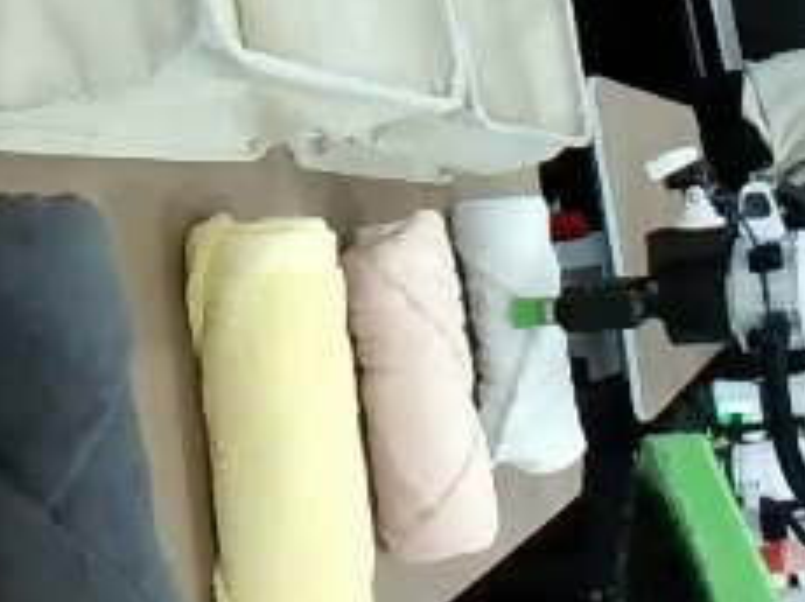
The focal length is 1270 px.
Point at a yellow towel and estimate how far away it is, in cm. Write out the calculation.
Position in the image: (292, 586)
Opposite edges: (210, 441), (357, 428)
Size in the image = √((357 − 210)² + (441 − 428)²) = 148 px
True size ≈ 7.2 cm
Depth = focal length × true size / size in the image = 1270 × 7.2 / 148 = 61.8 cm
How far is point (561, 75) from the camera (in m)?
0.961
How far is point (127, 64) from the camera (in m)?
0.458
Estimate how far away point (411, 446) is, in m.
0.743
